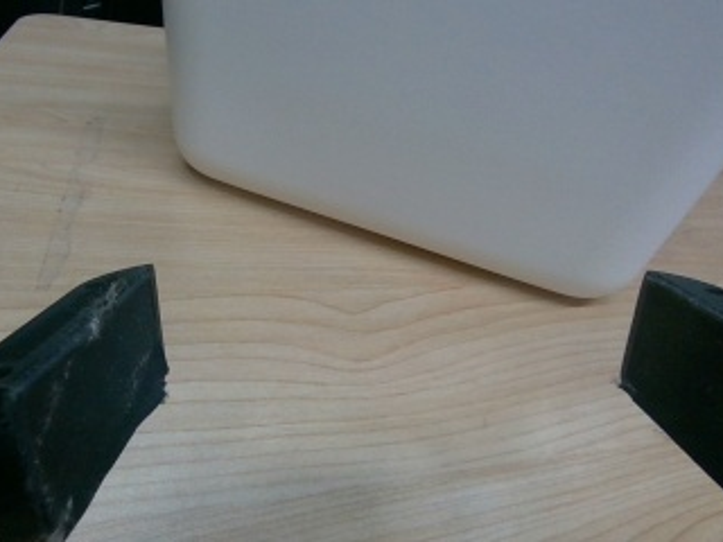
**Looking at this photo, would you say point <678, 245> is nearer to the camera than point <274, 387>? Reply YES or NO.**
NO.

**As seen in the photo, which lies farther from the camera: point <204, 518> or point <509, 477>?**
Point <509, 477>.

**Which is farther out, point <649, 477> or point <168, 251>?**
Point <168, 251>.

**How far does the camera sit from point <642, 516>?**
16.3 cm.

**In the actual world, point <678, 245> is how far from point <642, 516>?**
20.5 cm.

